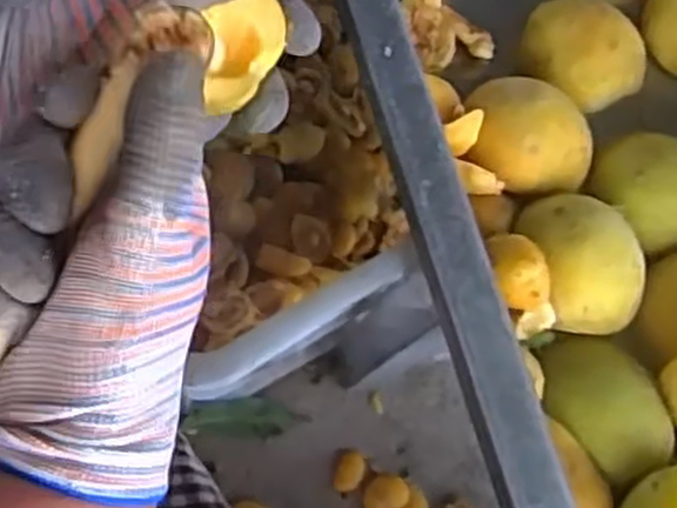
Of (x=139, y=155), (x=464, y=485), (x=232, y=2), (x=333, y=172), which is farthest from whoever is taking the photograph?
(x=464, y=485)

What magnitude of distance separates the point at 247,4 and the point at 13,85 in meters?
0.100

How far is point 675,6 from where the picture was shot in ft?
1.454

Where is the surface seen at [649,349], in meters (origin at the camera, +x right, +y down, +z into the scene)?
(0.126, 0.038, 0.399)

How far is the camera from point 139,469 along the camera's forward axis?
0.271 m

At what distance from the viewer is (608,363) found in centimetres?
38.4

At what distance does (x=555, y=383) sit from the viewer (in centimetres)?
38.1

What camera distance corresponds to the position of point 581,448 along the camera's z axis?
371 millimetres

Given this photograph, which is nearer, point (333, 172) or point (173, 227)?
point (173, 227)

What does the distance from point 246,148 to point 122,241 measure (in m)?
0.370

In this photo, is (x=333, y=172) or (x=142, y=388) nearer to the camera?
(x=142, y=388)

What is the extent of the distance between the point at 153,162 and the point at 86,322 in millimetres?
51

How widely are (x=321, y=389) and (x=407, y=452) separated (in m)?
0.086

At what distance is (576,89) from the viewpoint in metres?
0.425

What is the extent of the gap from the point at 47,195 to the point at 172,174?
1.58 inches

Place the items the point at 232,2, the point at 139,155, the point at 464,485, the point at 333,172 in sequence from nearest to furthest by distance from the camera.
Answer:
the point at 139,155, the point at 232,2, the point at 333,172, the point at 464,485

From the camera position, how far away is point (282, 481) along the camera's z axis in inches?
30.30

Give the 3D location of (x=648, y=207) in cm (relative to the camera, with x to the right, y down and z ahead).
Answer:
(13.0, -2.1, 40.5)

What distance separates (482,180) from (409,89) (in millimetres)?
49

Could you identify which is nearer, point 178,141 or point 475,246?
point 178,141

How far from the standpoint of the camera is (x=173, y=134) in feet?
0.870

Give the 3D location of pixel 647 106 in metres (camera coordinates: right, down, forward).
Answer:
(0.151, -0.075, 0.464)

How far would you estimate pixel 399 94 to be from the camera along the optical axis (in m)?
0.371
